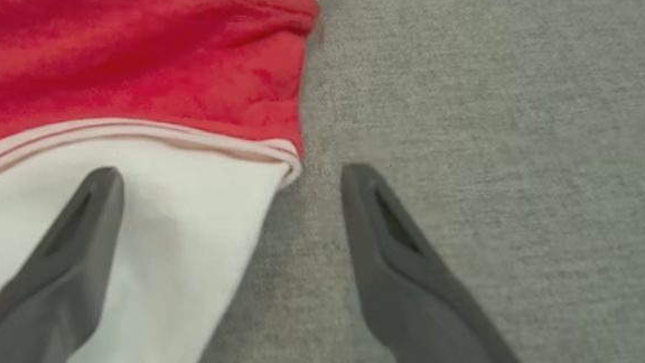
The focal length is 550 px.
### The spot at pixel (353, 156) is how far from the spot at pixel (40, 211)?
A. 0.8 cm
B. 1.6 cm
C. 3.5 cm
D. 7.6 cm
D

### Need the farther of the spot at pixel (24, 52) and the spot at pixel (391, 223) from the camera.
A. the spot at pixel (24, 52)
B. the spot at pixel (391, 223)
A

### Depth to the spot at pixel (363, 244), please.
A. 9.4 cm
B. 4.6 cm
A

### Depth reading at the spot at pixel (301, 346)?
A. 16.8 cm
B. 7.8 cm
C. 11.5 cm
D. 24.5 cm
C

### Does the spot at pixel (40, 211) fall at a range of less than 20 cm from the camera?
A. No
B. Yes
B

